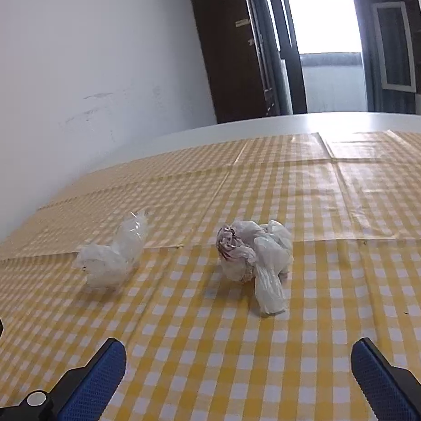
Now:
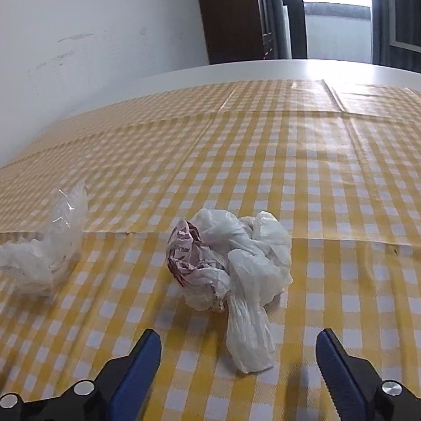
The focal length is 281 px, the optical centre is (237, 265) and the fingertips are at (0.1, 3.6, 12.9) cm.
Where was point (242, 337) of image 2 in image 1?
[265, 287]
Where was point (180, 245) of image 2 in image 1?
[225, 236]
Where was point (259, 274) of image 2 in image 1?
[273, 250]
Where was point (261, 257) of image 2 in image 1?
[274, 241]
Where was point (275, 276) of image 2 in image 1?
[283, 252]
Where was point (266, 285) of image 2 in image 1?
[277, 258]
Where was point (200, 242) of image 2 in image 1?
[236, 237]
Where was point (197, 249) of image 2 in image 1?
[235, 240]
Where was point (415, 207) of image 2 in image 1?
[382, 217]
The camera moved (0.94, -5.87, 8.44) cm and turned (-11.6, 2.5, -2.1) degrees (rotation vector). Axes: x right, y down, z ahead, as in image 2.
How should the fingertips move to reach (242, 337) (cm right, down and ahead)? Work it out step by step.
In image 1: (265, 287)
Lens distortion: small
Corrected for the turn = (265, 287) rotated by (11.6, -2.5, 2.1) degrees = (253, 231)
Shift in y = 231 - 337 = -106 px
Pixels from centre = 231 - 265 = -34 px
Depth = (focal length × move down - pixels from centre × move ahead) / shift = (281 × (-5.87) - (-34) × 8.44) / (-106) = (-1649.47 - (-286.96)) / (-106) = -1362.51 / (-106) = 12.9 cm
Right of the camera = (x - centre x) × depth / focal length = (242 - 237) × 12.9 / 281 = 0.2 cm
Down from the camera = (y - centre y) × depth / focal length = (337 - 265) × 12.9 / 281 = 3.3 cm
From the fingertips = (right, down, depth) - fingertips = (0.2, 3.3, 12.9) - (0.1, 3.6, 12.9) = (0.1, -0.3, 0.0) cm
Between the fingers? yes
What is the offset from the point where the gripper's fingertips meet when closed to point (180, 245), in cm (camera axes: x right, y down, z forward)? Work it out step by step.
In image 1: (225, 236)
Lens distortion: small
Corrected for the turn = (225, 236) rotated by (11.6, -2.5, 2.1) degrees = (214, 176)
Shift in y = 176 - 245 = -69 px
Pixels from centre = 176 - 265 = -89 px
Depth = (focal length × move down - pixels from centre × move ahead) / shift = (281 × (-5.87) - (-89) × 8.44) / (-69) = (-1649.47 - (-751.16)) / (-69) = -898.31 / (-69) = 13.0 cm
Right of the camera = (x - centre x) × depth / focal length = (180 - 237) × 13.0 / 281 = -2.6 cm
Down from the camera = (y - centre y) × depth / focal length = (245 - 265) × 13.0 / 281 = -0.9 cm
From the fingertips = (right, down, depth) - fingertips = (-2.6, -0.9, 13.0) - (0.1, 3.6, 12.9) = (-2.7, -4.5, 0.1) cm
Between the fingers? no
